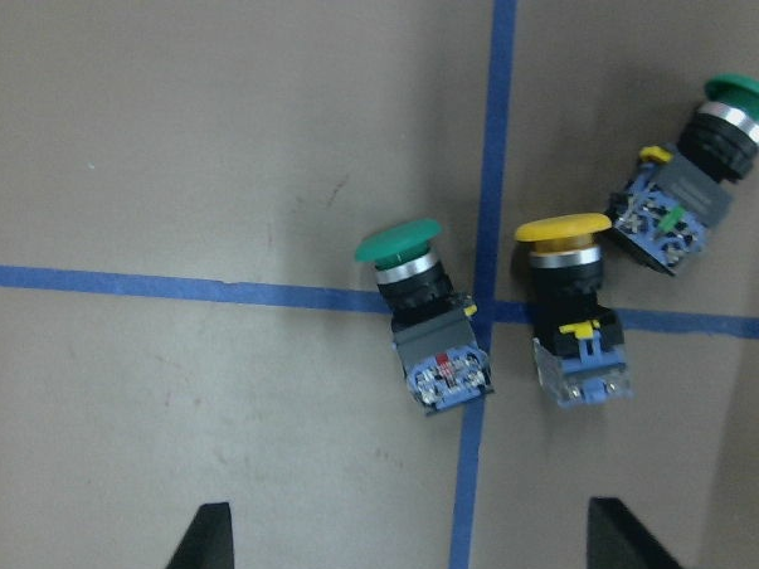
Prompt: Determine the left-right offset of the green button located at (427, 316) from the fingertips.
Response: right by 1.5 cm

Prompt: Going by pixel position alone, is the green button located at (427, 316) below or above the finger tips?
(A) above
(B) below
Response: A

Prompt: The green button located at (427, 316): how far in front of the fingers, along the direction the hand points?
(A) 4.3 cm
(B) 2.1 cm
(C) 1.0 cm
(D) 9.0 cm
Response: D

